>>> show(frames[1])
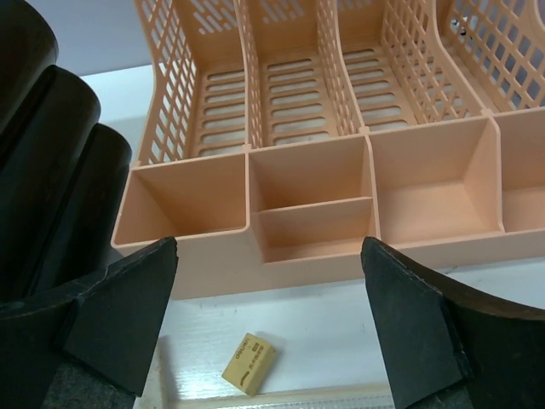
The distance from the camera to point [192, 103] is 38.2 cm.
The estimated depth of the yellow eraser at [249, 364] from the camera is 21.3 cm.
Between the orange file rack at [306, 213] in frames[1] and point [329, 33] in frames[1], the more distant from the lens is point [329, 33] in frames[1].
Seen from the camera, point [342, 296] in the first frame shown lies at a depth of 24.6 cm.
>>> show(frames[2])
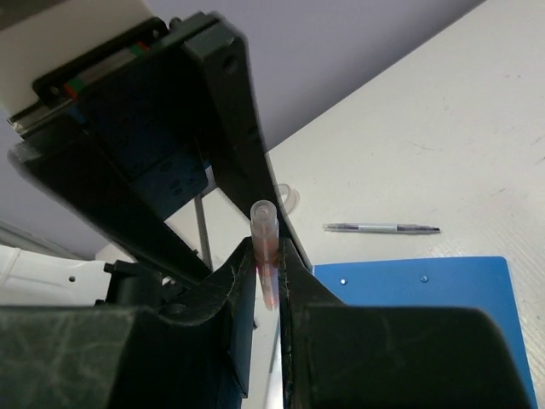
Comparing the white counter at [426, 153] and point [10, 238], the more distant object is point [10, 238].
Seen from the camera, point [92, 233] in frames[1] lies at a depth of 26.9 cm.
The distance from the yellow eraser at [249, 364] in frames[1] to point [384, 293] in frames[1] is 13.3 cm.
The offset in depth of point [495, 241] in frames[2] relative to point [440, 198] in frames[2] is -5.6 cm.
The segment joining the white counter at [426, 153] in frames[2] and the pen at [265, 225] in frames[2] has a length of 37.3 cm.
